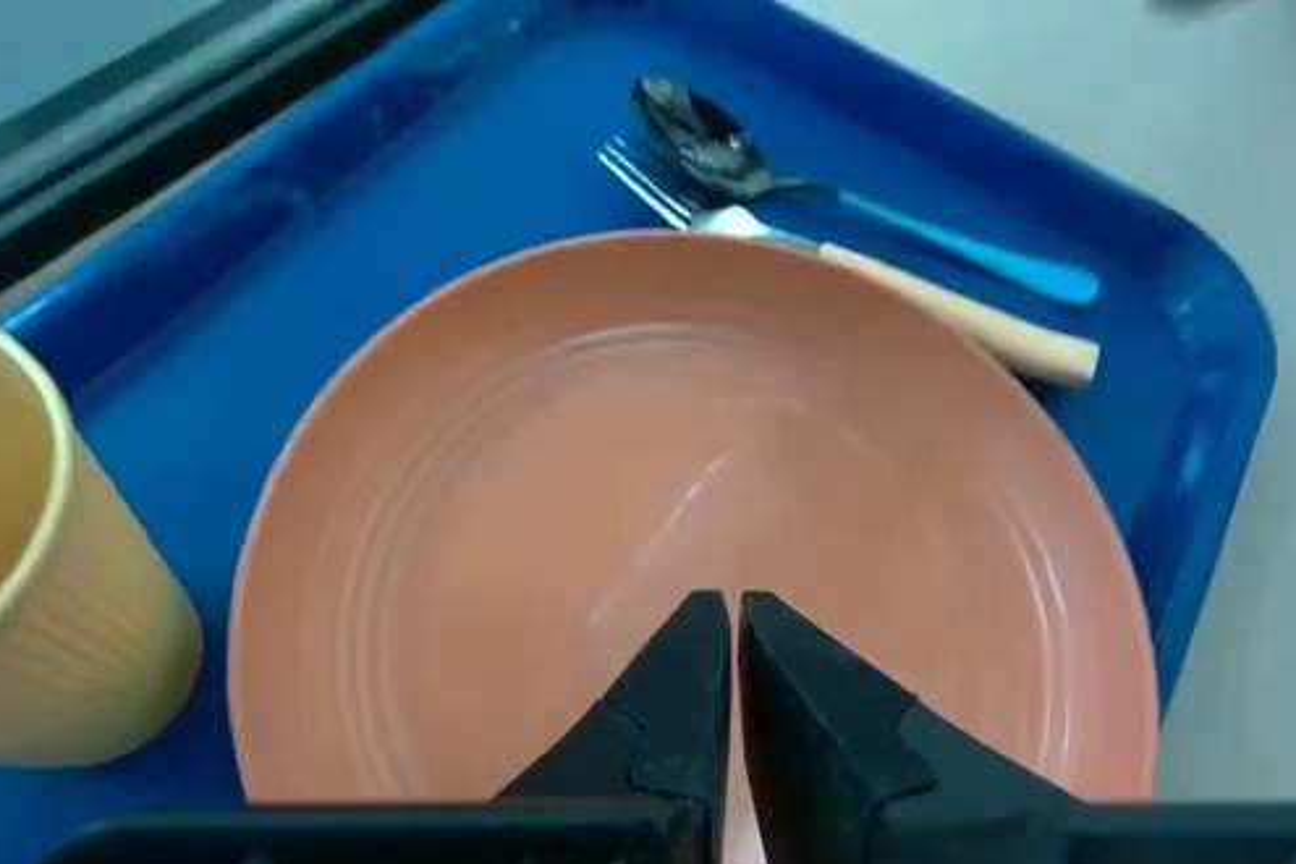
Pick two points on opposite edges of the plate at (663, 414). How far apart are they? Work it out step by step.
Real span ≈ 26.2 cm
Opposite edges: (254, 517), (1105, 514)
Span in the image = √((1105 - 254)² + (517 - 514)²) = 851 px
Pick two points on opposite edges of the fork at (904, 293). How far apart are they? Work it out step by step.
Real span ≈ 21.4 cm
Opposite edges: (602, 163), (1092, 374)
Span in the image = √((1092 - 602)² + (374 - 163)²) = 533 px
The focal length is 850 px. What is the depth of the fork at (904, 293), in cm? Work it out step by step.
Distance = focal length × real span / span in the image = 850 × 21.4 / 533 = 34.1 cm
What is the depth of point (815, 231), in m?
0.356
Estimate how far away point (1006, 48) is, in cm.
43.4
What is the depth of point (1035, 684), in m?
0.265
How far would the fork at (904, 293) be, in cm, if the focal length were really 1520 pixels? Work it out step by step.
Distance = focal length × real span / span in the image = 1520 × 21.4 / 533 = 61.0 cm
